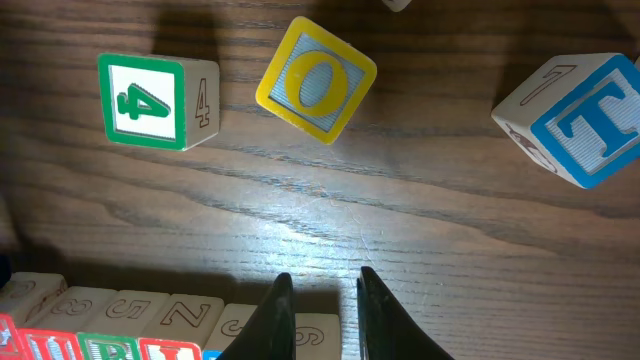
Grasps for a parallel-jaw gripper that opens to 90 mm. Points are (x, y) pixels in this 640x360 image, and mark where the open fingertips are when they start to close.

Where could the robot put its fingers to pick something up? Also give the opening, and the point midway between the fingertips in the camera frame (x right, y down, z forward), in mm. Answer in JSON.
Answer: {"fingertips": [[91, 62], [252, 162]], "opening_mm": 75, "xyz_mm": [-58, -27, 132]}

